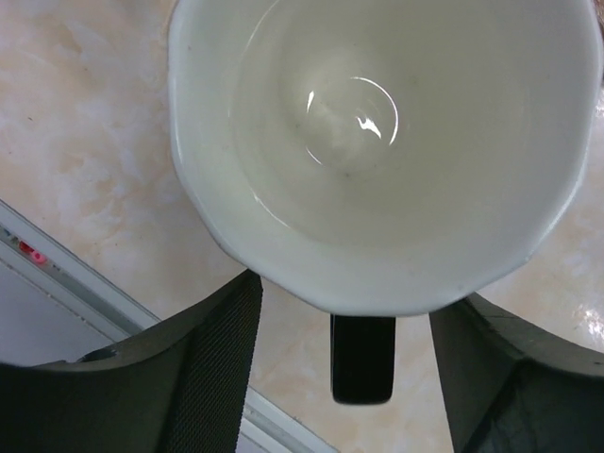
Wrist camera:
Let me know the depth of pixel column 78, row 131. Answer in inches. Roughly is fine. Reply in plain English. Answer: Roughly 8 inches from the viewpoint.
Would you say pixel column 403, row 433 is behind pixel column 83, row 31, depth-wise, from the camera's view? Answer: yes
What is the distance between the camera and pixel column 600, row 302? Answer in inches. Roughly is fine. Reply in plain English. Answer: About 8 inches from the camera.
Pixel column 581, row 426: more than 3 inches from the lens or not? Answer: no
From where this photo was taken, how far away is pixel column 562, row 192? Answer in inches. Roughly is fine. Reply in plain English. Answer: Its depth is about 3 inches.
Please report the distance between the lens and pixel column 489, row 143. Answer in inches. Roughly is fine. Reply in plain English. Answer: Around 4 inches.
